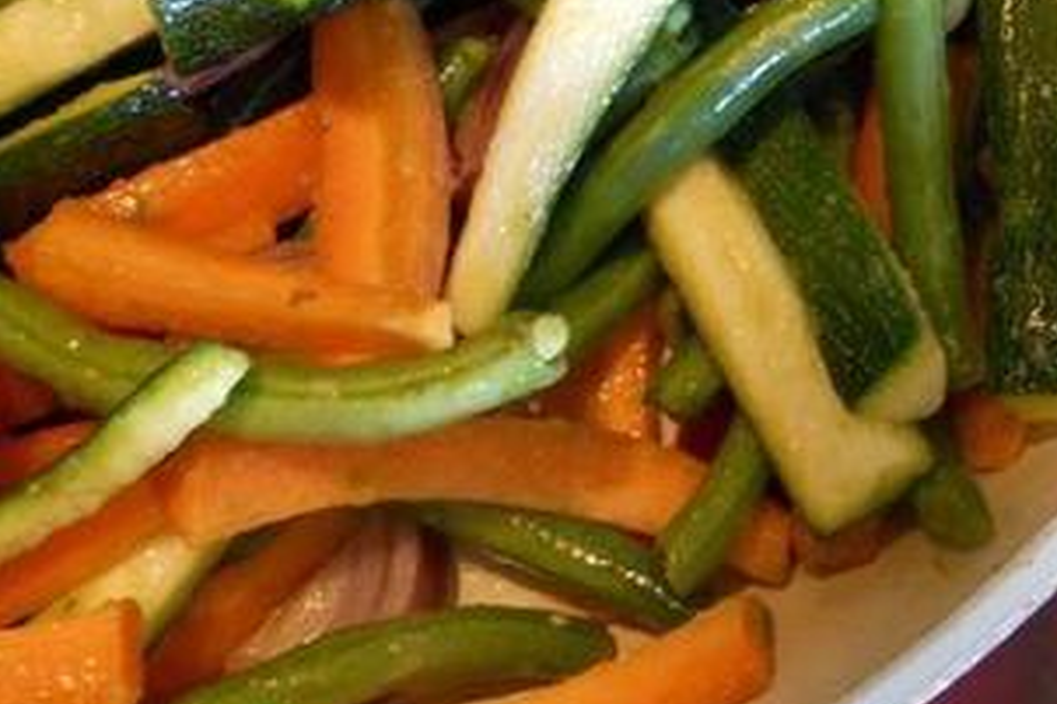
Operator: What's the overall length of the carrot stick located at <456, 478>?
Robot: About 8 cm
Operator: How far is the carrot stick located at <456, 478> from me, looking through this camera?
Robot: About 42 cm
